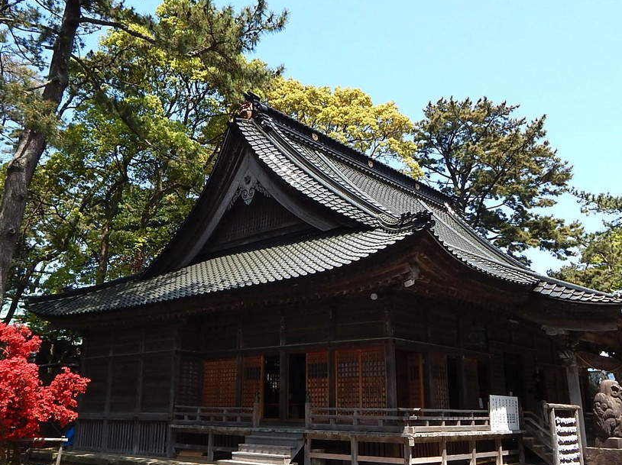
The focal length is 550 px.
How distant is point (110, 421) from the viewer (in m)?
15.4

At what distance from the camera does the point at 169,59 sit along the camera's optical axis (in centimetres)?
2569

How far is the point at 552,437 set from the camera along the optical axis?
385 inches

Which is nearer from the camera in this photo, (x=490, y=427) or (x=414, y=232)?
(x=414, y=232)

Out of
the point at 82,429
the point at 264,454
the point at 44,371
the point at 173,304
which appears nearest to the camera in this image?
the point at 264,454

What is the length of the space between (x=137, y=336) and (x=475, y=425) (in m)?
9.33

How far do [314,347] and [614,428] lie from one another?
5.93m

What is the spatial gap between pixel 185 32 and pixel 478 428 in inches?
453

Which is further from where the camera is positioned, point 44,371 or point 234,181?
point 44,371

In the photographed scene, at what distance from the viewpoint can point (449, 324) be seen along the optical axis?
42.4 feet

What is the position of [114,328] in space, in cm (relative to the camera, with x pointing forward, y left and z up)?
(1603, 586, -287)

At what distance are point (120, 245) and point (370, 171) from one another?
446 inches

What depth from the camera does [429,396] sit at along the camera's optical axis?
11.8 m

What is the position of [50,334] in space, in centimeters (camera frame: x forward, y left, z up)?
(2206, 1075, -422)

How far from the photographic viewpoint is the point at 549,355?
16.3m

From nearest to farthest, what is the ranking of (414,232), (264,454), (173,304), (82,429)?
1. (414,232)
2. (264,454)
3. (173,304)
4. (82,429)

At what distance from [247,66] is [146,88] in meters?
11.0

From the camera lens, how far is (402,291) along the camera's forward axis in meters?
11.3

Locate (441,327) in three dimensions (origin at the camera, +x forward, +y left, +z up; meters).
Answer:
(12.60, -2.97, -2.19)

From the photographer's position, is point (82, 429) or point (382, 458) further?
point (82, 429)

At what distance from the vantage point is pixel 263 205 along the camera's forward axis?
52.8ft

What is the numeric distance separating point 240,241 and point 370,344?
248 inches

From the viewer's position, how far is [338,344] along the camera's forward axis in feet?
39.1
